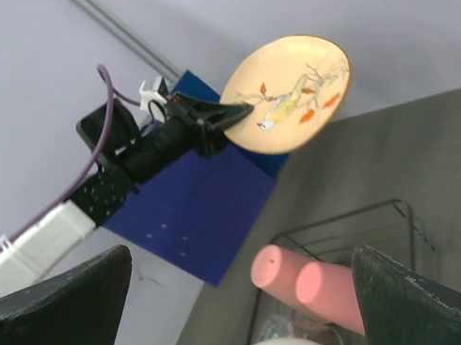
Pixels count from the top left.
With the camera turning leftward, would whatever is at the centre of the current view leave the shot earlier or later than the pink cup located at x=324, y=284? later
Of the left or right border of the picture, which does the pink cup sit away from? left
